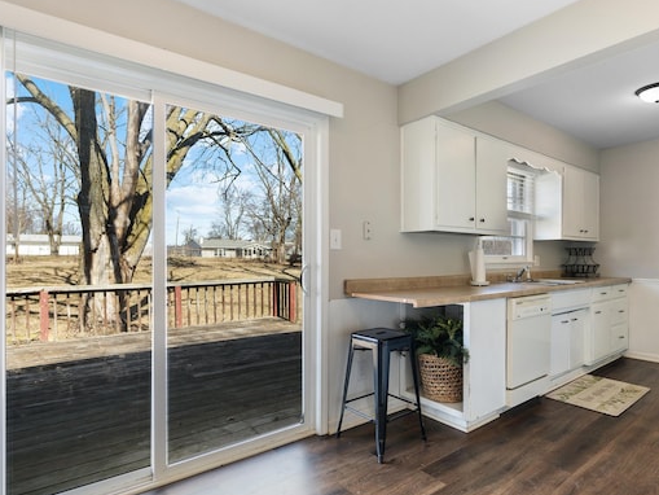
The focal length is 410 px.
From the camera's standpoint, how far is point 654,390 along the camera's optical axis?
127 inches

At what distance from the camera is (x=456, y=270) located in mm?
3379

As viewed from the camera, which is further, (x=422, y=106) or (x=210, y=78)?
(x=422, y=106)

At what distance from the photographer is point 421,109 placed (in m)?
2.82

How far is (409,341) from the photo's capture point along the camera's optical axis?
8.07ft

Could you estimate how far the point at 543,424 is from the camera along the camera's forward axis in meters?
2.63

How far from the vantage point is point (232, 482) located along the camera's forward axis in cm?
204

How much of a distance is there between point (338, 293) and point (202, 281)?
858mm

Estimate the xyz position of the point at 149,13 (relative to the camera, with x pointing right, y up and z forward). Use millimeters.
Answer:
(-844, 1102, 1970)

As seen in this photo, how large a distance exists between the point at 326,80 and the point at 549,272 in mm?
3348

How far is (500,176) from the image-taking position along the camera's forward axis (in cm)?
333

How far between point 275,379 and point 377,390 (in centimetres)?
69

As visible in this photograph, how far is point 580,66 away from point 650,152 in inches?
124

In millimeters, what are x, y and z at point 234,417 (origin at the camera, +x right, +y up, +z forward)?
(-562, -1021, 2454)

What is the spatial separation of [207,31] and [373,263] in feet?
5.52

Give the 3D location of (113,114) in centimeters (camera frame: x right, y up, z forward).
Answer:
(-102, 63, 198)

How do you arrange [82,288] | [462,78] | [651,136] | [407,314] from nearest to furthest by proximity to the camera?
[82,288] < [462,78] < [407,314] < [651,136]

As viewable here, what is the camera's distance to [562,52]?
79.1 inches

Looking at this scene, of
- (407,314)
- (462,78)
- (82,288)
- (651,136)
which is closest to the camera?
(82,288)

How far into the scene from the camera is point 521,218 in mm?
4076

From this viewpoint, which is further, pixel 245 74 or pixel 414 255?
pixel 414 255

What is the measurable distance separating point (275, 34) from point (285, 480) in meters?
2.40

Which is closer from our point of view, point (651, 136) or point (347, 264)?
point (347, 264)
